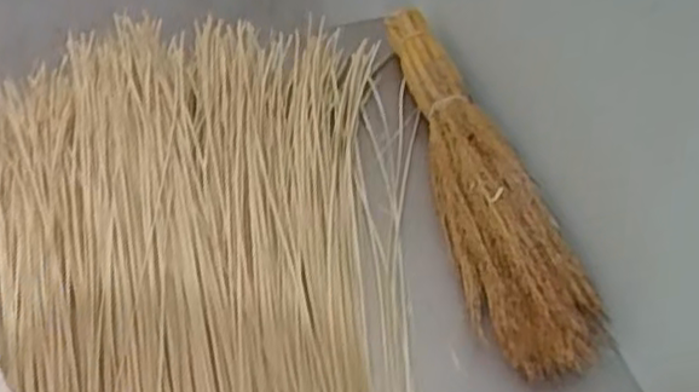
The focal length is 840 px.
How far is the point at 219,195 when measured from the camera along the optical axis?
0.713m

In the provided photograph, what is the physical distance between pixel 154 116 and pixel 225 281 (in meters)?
0.175

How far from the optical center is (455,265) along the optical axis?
27.32 inches

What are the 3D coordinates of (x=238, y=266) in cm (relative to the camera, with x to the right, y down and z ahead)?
(-8.8, 5.6, 66.8)

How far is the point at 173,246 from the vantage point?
26.49 inches

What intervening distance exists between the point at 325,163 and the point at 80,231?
0.217 meters

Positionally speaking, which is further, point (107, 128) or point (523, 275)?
point (107, 128)

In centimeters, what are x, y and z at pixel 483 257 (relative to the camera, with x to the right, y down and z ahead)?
(10.7, 4.9, 67.0)

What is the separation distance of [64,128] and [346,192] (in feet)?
0.844

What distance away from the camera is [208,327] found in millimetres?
627

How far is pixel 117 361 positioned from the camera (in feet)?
2.054

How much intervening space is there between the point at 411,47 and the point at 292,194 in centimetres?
21.4

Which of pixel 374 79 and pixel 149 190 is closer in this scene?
pixel 149 190

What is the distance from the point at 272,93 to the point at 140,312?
240 millimetres

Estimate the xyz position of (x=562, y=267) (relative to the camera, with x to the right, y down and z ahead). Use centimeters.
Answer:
(16.3, 5.5, 64.0)

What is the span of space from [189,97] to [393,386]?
1.068 feet

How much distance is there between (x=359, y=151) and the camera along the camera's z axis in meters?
0.768

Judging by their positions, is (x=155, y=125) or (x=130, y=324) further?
(x=155, y=125)

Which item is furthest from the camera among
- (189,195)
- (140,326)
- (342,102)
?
(342,102)

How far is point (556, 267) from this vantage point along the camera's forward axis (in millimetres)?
638

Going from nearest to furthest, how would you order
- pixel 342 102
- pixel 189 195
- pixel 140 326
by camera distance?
pixel 140 326 → pixel 189 195 → pixel 342 102

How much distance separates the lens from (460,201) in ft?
2.309

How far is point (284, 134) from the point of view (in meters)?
0.758
